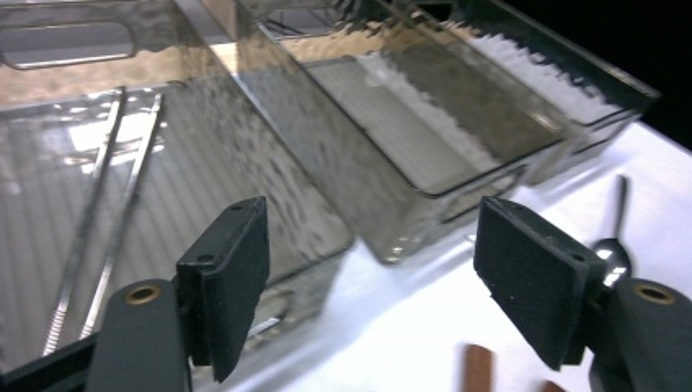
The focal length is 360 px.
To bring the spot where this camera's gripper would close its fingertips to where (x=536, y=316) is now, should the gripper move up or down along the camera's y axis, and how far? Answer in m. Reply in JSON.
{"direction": "down", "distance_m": 0.019}

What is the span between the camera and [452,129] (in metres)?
0.345

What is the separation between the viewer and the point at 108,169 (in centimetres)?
24.8

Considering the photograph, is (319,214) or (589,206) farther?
(589,206)

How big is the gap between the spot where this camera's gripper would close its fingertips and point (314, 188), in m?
0.073

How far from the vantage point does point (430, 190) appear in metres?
0.305

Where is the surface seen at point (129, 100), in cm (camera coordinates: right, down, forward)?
(-18.3, -8.2, 29.8)

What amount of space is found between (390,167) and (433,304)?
99 millimetres

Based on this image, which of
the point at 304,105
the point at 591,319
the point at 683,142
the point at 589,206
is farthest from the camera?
the point at 683,142

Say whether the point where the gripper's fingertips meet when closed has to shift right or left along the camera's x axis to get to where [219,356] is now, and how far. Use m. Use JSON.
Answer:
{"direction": "left", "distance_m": 0.035}

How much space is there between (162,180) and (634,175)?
47.5 centimetres

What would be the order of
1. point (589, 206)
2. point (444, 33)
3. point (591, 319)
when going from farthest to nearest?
point (444, 33), point (589, 206), point (591, 319)

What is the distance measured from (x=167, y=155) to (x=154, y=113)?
0.054 metres

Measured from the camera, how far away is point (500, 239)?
8.9 cm

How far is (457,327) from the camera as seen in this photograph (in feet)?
0.745

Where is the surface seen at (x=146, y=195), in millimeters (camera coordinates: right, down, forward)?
(-137, -1, 241)

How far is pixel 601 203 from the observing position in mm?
346

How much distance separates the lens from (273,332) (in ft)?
0.612

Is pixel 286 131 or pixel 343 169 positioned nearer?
pixel 343 169

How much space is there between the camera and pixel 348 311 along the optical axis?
0.219 meters

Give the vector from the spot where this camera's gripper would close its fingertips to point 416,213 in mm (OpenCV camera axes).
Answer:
(31, 2, 88)

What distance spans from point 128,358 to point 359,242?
0.688 feet

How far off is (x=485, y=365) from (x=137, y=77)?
0.347 meters

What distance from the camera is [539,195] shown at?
1.098ft

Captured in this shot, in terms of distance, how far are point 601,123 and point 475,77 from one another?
11.2cm

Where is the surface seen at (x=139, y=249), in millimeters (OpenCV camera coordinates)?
(-126, 32, 214)
